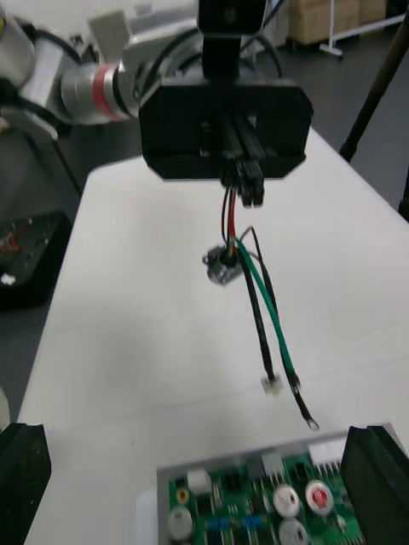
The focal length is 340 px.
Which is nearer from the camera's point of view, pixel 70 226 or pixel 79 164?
pixel 70 226

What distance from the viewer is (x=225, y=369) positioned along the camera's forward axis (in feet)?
1.603

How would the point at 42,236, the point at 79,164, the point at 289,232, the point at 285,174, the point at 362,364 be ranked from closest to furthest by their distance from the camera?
the point at 285,174 < the point at 362,364 < the point at 289,232 < the point at 42,236 < the point at 79,164

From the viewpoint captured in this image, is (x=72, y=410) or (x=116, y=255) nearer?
(x=72, y=410)

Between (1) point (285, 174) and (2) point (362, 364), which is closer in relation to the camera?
(1) point (285, 174)

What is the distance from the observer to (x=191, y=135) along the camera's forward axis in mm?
230

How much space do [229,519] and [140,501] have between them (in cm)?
9.8

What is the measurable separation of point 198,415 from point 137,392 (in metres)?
0.100

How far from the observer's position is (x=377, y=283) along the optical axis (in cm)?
55.0

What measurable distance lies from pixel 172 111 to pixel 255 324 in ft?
1.262

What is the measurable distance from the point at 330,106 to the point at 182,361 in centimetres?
325.0

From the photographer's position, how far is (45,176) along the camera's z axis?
3.223 metres

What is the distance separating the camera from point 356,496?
9.0 cm

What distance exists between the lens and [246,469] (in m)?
0.253

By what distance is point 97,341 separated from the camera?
58.0 cm

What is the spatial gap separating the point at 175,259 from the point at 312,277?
0.273 metres

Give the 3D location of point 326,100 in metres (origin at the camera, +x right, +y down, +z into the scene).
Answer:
(1.203, -1.637, 3.145)

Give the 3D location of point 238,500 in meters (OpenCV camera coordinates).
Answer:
(0.029, 0.169, 0.247)

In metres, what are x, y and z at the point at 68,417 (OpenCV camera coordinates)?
(-0.190, 0.209, 0.482)

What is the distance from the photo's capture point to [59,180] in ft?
10.167

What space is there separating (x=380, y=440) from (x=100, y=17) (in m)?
4.554

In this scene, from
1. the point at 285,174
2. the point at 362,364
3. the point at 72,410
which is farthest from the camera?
the point at 72,410

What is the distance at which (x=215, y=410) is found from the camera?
0.445 m
